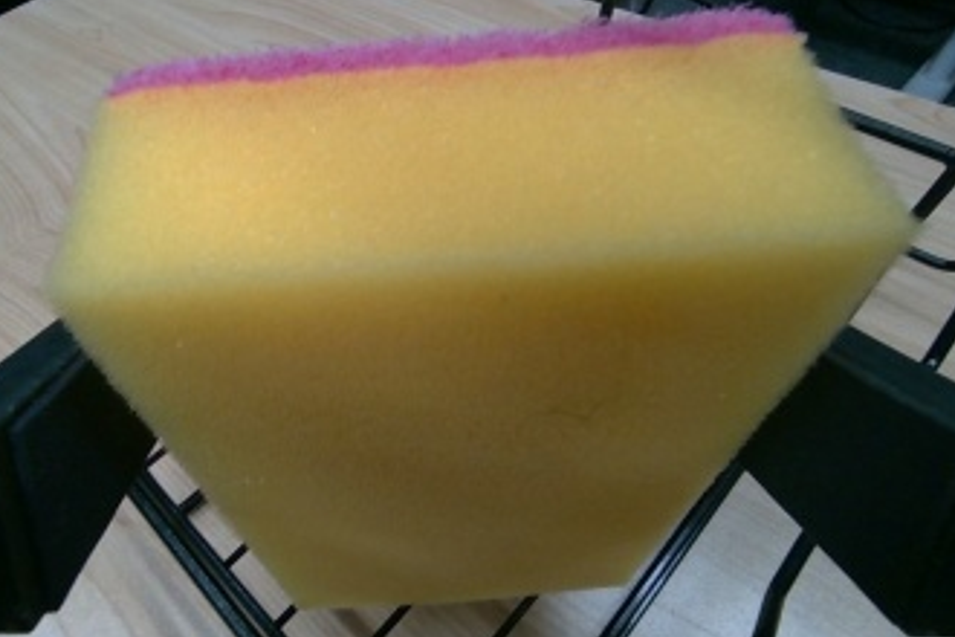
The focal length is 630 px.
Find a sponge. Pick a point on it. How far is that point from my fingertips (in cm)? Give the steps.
Where the fingertips would meet: at (436, 337), depth ≈ 11.2 cm
Sponge: at (461, 270), depth ≈ 4.3 cm
Forward = object depth − fingertip depth = 4.3 − 11.2 = -6.9 cm
Right of the fingertips ≈ -0.4 cm
Down from the fingertips ≈ -0.9 cm
Distance = √(forward² + right² + down²) = √((-6.9)² + (-0.4)² + (-0.9)²) = 7.0 cm
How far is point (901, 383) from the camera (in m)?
0.067
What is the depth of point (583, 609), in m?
0.160
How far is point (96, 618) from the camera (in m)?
0.171
